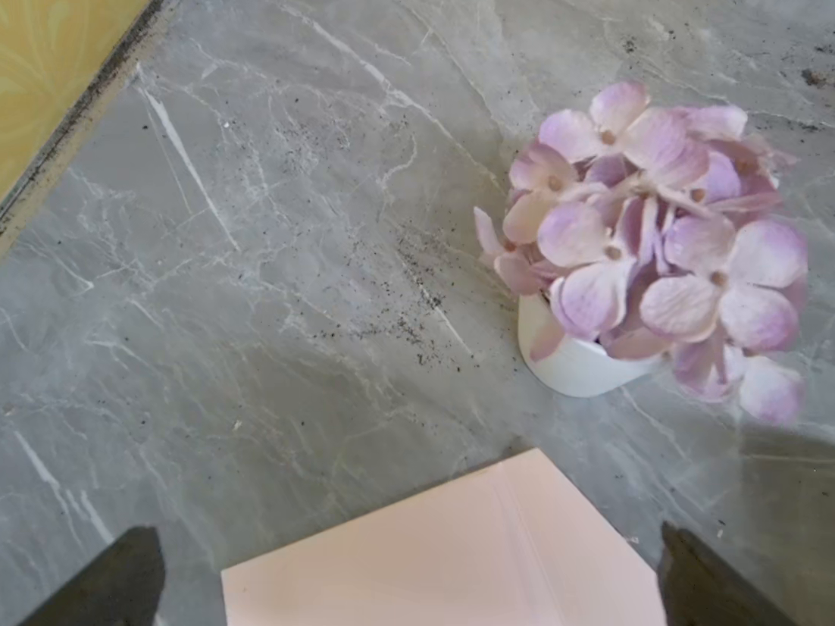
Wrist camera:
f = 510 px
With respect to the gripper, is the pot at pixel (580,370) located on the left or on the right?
Right
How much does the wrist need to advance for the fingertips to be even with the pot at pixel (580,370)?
9.7 cm
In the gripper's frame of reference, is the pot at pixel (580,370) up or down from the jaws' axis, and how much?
Down by 3.4 cm
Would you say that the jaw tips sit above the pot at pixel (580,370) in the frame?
No
